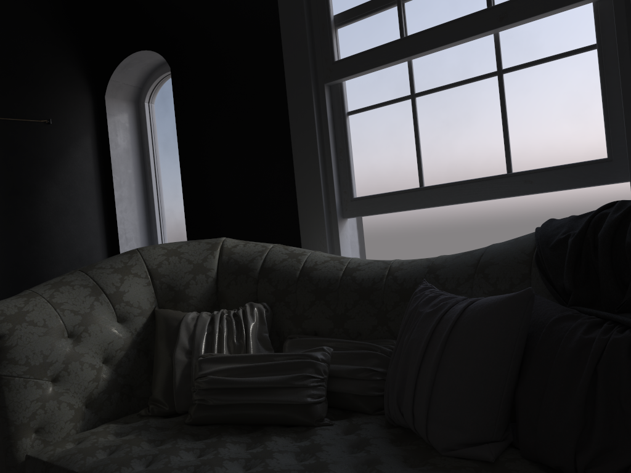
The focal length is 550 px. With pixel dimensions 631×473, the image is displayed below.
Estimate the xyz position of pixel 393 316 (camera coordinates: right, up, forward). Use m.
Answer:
(0.29, -0.26, 2.05)

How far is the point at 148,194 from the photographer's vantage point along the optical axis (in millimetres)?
4554

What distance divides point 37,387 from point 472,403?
1549mm

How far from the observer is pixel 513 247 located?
1.87 meters

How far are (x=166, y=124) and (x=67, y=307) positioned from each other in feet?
8.36

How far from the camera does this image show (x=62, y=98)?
415 cm

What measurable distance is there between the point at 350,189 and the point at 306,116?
462 millimetres

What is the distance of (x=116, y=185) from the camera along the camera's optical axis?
435 centimetres

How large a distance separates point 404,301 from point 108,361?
4.05 feet

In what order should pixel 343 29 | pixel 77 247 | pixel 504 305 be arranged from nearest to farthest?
pixel 504 305 < pixel 343 29 < pixel 77 247

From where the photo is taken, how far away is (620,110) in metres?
2.12

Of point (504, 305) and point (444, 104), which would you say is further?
point (444, 104)

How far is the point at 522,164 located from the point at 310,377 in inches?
52.5

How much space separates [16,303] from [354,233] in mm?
1825

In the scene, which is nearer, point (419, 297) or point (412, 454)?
point (412, 454)

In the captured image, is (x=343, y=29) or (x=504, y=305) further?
(x=343, y=29)

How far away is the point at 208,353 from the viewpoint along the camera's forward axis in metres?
2.09

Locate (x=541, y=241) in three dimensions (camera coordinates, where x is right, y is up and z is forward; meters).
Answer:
(0.73, 0.02, 1.75)

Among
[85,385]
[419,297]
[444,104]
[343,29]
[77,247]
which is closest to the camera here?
[419,297]

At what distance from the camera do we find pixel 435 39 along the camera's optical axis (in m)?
2.51

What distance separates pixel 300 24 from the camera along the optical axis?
2935 millimetres

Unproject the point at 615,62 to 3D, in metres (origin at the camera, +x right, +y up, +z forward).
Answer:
(1.16, 0.72, 2.12)

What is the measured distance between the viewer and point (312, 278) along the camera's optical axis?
2.33m
